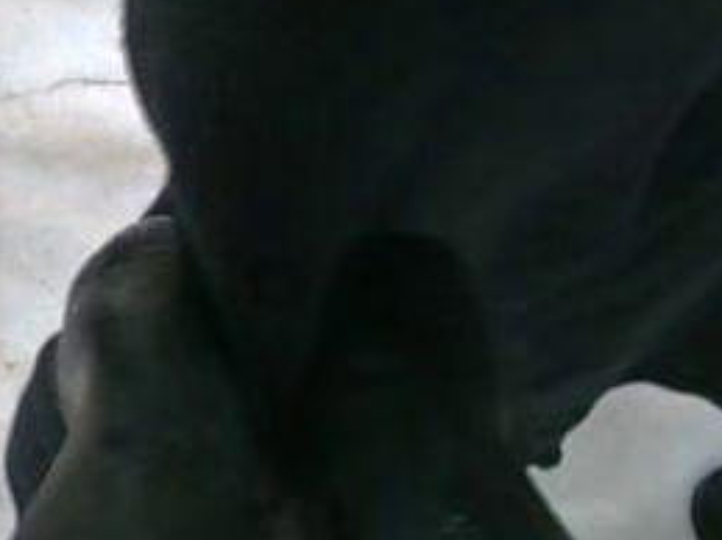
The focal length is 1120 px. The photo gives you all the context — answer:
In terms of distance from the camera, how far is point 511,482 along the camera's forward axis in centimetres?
6.9

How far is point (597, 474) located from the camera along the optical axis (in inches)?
28.14

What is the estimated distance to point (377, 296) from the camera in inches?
3.03

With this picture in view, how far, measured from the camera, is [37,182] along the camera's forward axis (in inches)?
30.10

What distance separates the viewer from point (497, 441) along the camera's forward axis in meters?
0.072

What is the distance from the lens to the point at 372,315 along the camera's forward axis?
76mm

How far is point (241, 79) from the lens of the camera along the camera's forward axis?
66mm

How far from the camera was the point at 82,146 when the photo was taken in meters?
0.777

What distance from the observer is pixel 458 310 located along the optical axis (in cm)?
7.8
